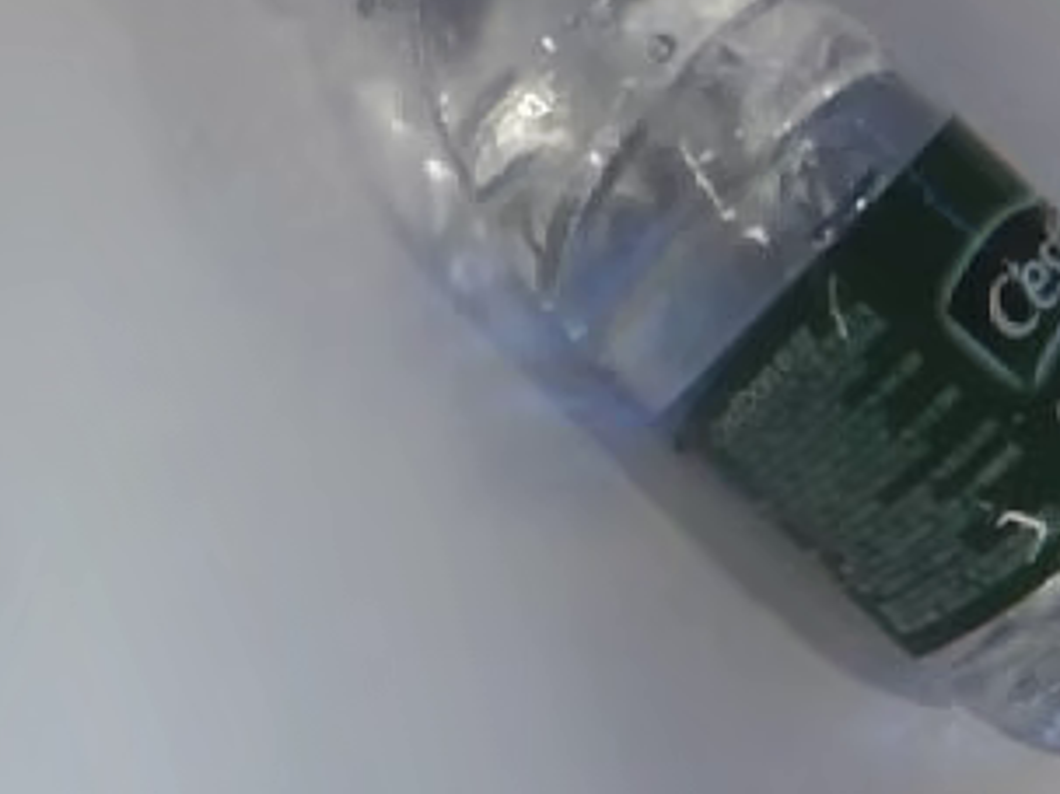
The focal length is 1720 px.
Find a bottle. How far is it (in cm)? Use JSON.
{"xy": [841, 302], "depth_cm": 23.3}
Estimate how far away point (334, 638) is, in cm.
28.9
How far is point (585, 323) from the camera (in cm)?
26.2
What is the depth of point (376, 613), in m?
0.29
